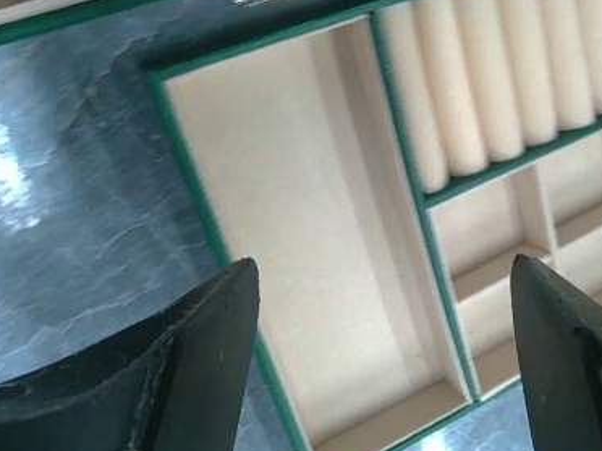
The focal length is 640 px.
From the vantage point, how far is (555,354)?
105 mm

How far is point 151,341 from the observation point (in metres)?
0.098

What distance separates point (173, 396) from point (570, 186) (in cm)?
20.1

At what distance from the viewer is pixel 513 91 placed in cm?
21.1

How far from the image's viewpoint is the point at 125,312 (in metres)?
0.213

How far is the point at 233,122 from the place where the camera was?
0.200 meters

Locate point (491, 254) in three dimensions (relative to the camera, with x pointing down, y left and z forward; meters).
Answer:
(0.011, -0.074, 0.242)

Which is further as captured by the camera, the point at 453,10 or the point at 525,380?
the point at 453,10

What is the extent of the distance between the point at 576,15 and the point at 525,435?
0.186 m

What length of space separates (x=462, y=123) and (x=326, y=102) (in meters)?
0.046

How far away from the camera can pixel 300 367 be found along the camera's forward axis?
0.760 ft

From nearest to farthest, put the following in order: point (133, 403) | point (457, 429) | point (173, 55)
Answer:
point (133, 403)
point (173, 55)
point (457, 429)

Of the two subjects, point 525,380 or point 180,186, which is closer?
point 525,380

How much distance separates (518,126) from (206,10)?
4.35 inches

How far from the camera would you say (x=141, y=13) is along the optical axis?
0.188 m

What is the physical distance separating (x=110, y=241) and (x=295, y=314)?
0.065 m

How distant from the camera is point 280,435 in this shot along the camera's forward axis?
24.3 centimetres

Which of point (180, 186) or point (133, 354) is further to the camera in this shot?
point (180, 186)

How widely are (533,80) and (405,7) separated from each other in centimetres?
5.5

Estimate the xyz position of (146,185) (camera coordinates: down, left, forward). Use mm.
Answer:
(-13, 47, 203)

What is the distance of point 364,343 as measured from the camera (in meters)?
0.237

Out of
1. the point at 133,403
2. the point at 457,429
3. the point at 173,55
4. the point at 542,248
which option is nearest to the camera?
the point at 133,403

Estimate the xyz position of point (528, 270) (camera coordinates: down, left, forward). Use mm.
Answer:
(9, -47, 128)
